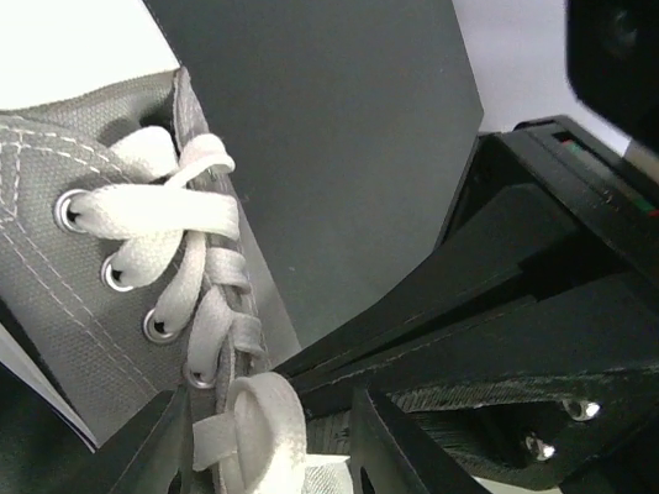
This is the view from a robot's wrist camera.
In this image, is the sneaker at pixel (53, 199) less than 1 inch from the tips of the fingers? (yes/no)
no

